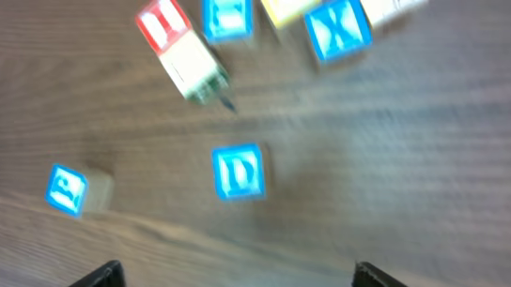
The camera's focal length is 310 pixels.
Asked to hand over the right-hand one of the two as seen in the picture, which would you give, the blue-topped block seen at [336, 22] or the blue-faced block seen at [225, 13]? the blue-topped block
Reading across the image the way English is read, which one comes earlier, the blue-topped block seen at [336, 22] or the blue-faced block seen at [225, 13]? the blue-faced block
